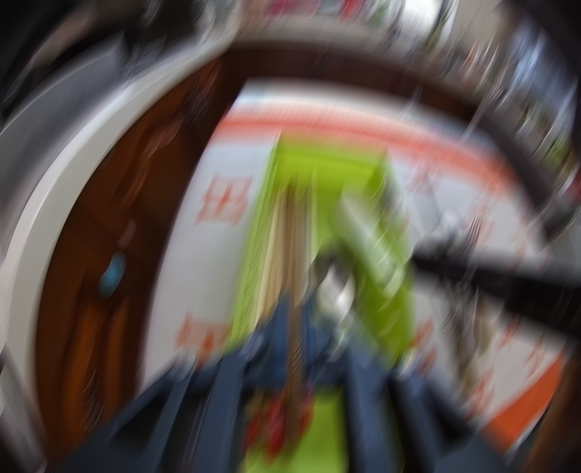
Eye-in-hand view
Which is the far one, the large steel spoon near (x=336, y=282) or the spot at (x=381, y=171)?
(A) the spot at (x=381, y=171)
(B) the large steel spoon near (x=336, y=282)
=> (A)
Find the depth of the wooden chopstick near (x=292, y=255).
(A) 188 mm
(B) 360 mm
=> (A)
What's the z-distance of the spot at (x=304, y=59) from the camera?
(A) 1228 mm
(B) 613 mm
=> (B)
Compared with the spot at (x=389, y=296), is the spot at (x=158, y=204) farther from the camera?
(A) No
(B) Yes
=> (B)
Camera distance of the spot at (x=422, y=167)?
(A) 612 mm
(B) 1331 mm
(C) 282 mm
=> (C)
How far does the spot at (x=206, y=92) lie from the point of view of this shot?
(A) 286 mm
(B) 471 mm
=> (B)
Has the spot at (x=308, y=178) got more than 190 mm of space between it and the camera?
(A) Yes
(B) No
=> (A)
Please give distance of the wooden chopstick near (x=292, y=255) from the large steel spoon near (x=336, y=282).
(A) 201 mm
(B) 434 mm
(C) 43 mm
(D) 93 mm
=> (C)
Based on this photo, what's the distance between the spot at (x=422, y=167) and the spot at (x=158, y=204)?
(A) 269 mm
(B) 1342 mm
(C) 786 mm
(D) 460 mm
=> (D)
